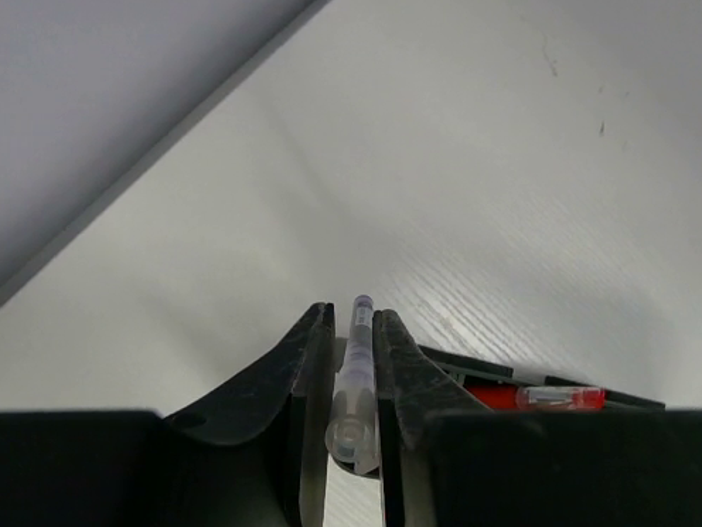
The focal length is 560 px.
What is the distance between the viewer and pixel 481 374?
255 mm

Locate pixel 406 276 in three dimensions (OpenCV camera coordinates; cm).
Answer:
(3.4, 0.8, 33.1)

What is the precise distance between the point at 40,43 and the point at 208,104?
0.370 ft

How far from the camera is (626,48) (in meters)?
0.37

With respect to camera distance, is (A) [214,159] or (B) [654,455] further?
(A) [214,159]

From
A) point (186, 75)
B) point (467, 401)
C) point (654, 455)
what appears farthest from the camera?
point (186, 75)

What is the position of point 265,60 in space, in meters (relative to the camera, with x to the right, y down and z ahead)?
(-0.050, -0.118, 0.322)

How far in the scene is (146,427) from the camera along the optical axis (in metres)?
0.04

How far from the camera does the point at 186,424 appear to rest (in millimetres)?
73

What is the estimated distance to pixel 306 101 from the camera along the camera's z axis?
32.5cm

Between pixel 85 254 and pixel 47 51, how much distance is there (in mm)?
114

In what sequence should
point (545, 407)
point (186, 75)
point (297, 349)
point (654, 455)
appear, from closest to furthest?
point (654, 455), point (297, 349), point (545, 407), point (186, 75)

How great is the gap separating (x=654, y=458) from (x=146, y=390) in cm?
30.3

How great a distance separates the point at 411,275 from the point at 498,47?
0.521 ft

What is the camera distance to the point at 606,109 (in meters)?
0.36

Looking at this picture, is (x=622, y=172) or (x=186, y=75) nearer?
(x=186, y=75)

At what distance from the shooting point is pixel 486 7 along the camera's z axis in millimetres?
350

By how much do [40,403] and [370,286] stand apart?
0.18 m

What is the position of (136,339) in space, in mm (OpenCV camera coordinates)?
(-115, 40, 301)

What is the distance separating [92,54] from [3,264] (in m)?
0.13

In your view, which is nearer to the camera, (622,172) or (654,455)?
(654,455)

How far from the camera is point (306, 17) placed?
329mm

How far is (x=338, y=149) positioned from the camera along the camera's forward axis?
1.073ft
